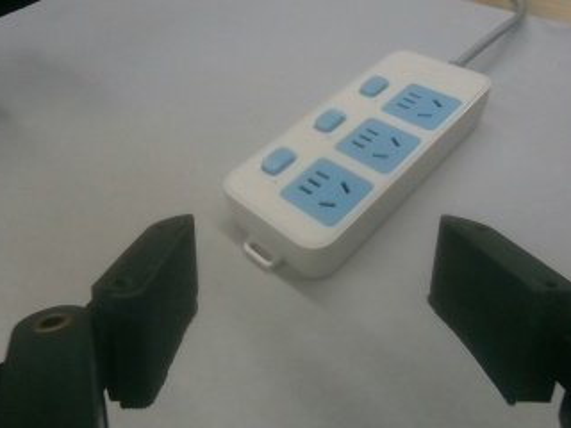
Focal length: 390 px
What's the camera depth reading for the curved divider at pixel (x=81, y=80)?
Not in the image.
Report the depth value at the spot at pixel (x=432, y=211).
~8.5 inches.
